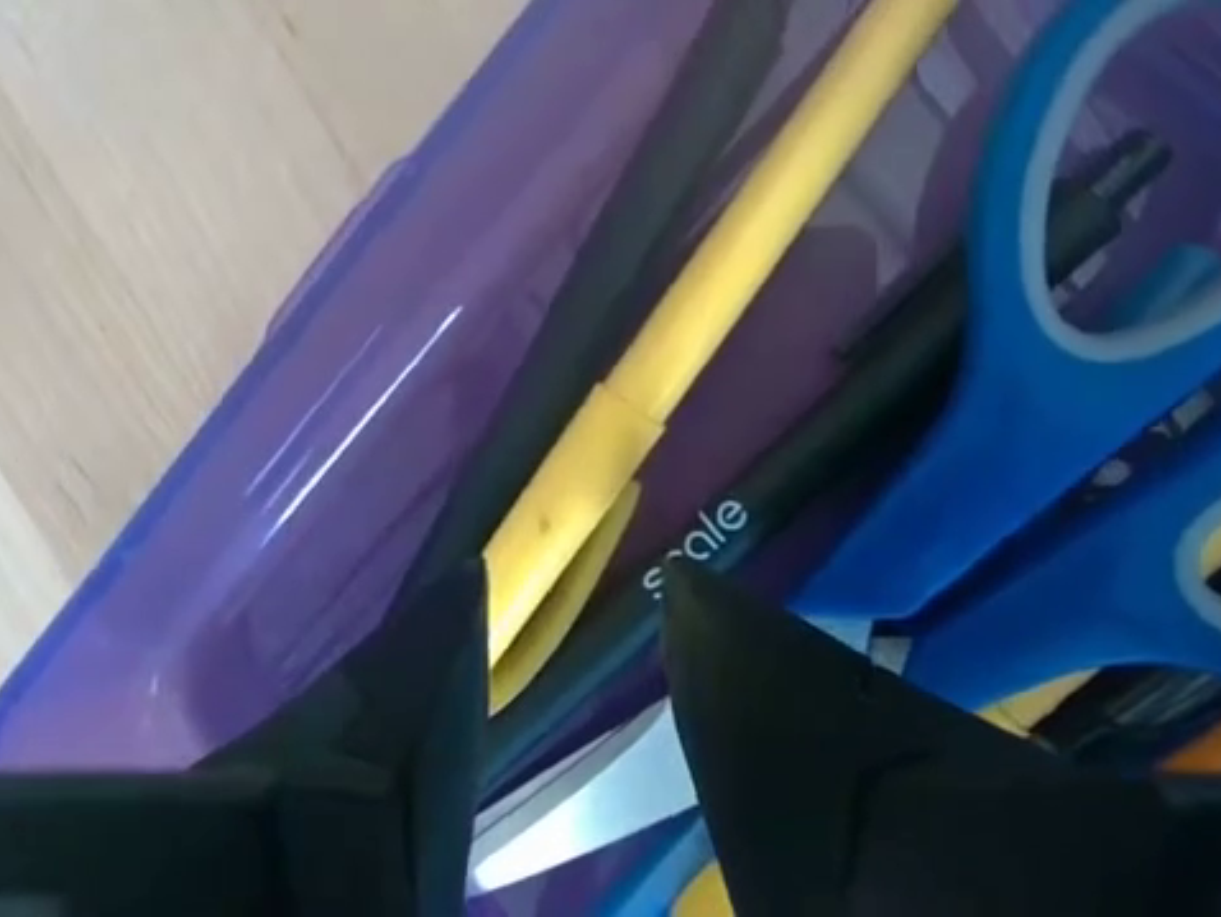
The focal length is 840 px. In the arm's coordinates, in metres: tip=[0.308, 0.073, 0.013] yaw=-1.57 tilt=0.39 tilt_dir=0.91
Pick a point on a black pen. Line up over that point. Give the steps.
Black pen: pixel (813, 471)
Where the gripper would land: (612, 575)
Error right in the image ~ 0.027 m
Error up in the image ~ 0.016 m
Image right, in the arm's axes = (cos(yaw), sin(yaw)) = (cos(-1.57), sin(-1.57)) = (0.001, -1.000)
Image up, in the arm's axes = (-sin(yaw), cos(yaw)) = (1.000, 0.001)
Move = error right * image right + error up * image up = 0.027 * (0.001, -1.000) + 0.016 * (1.000, 0.001) = (0.016, -0.027) m
New position = tip + move = (0.308, 0.073) + (0.016, -0.027) = (0.324, 0.046) m
Distance to move = sqrt(0.016**2 + (-0.027)**2) = 0.031 m
Already lined up (within 0.02 m)? 0.031 >= 0.02, so no
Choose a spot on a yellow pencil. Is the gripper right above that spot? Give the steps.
Yellow pencil: pixel (716, 279)
Where the gripper would land: (612, 575)
Error right in the image ~ 0.014 m
Error up in the image ~ 0.041 m
Image right, in the arm's axes = (cos(yaw), sin(yaw)) = (cos(-1.57), sin(-1.57)) = (0.001, -1.000)
Image up, in the arm's axes = (-sin(yaw), cos(yaw)) = (1.000, 0.001)
Move = error right * image right + error up * image up = 0.014 * (0.001, -1.000) + 0.041 * (1.000, 0.001) = (0.041, -0.014) m
New position = tip + move = (0.308, 0.073) + (0.041, -0.014) = (0.349, 0.059) m
Distance to move = sqrt(0.041**2 + (-0.014)**2) = 0.043 m
Lined up (within 0.02 m)? 0.043 >= 0.02, so no
